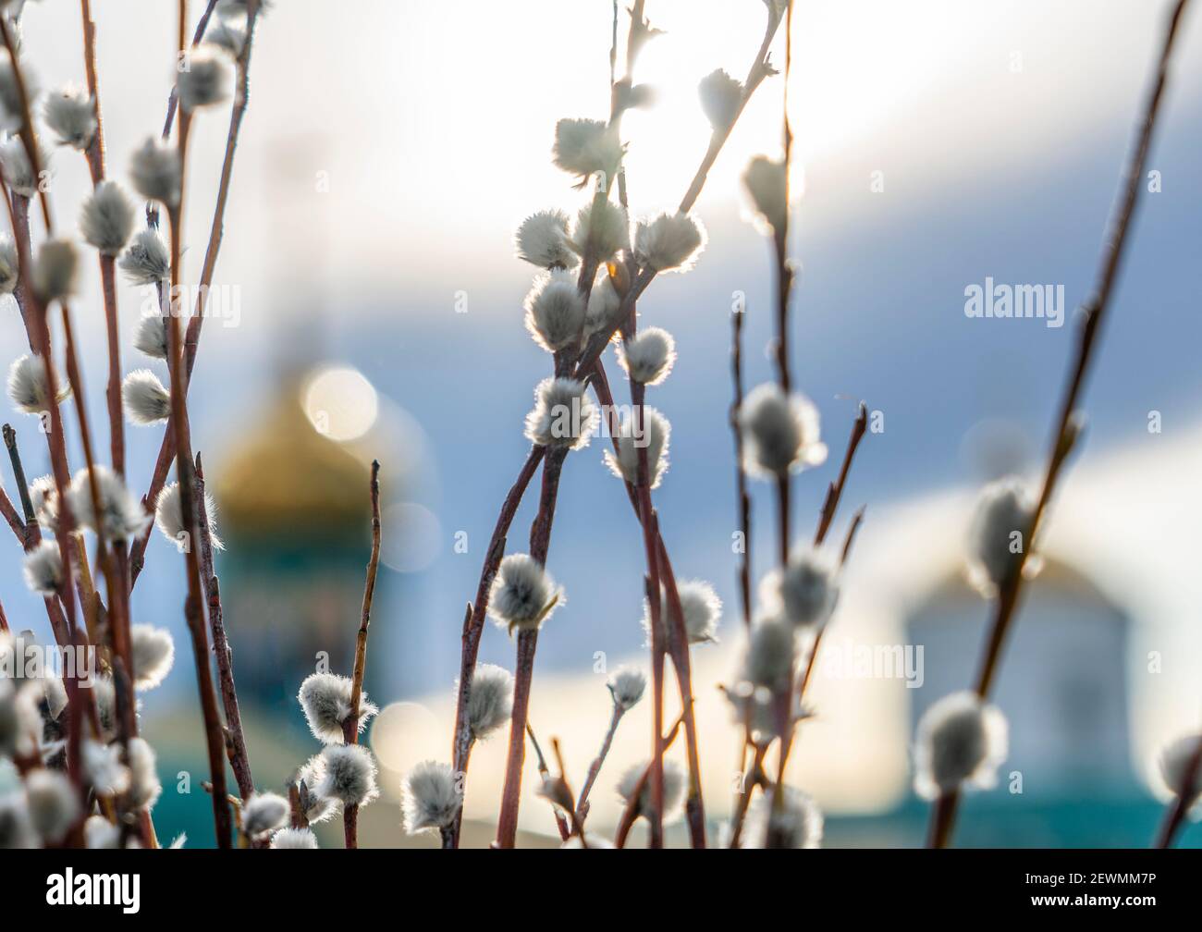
Give me the range from the camera to the fuzzy white catkin seen at (x=999, y=533). Report lengths in m.
0.248 meters
How far from the camera would you say the point at (x=791, y=598) is, in m?
0.251 meters
Judging from the image, how far is the fuzzy white catkin seen at (x=999, y=533) from the thin bare twig seen at (x=361, y=647), in m?
0.188 meters
How far is the reddish-brown twig seen at (x=476, y=627) from me, looking through this camera, in m?
0.350 meters
Find the real distance, not the image one, between the point at (x=763, y=456) and the reddish-brown twig seen at (x=476, y=627). Report lengths in m.
0.125 meters
Say the depth of the thin bare twig seen at (x=361, y=647). Report lengths in m.
0.367 meters
Looking at this photo, what's the depth of the point at (x=551, y=428), in m?
0.334 meters
